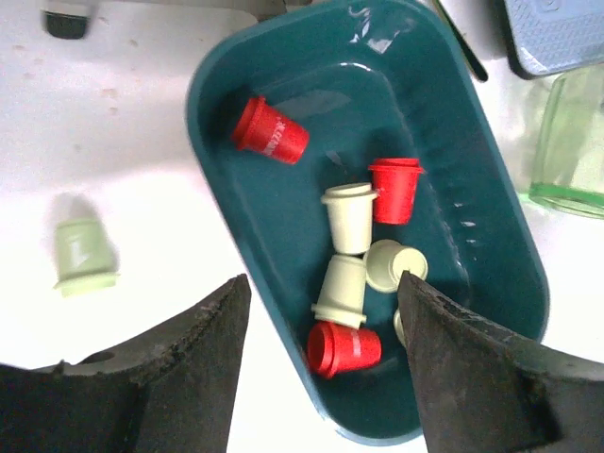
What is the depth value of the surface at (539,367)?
62 millimeters
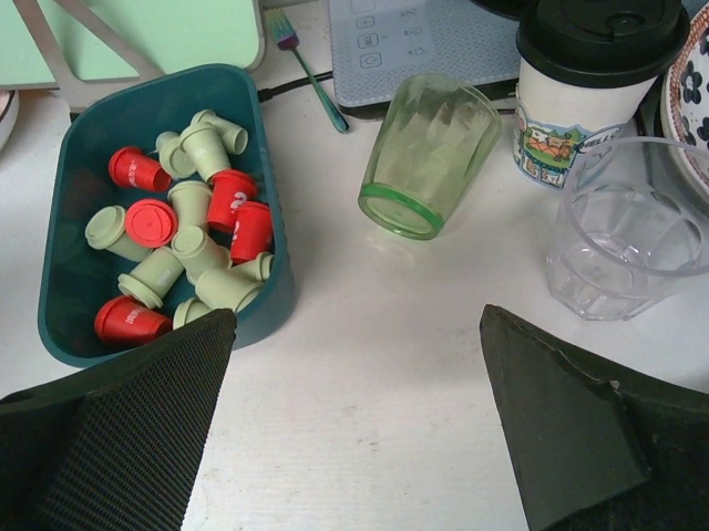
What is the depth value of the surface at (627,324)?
273 millimeters
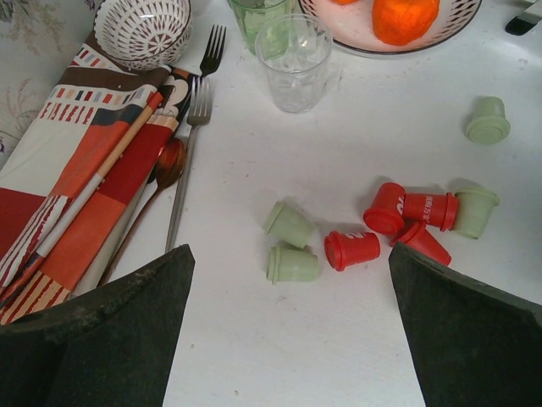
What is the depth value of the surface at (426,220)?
297 millimeters
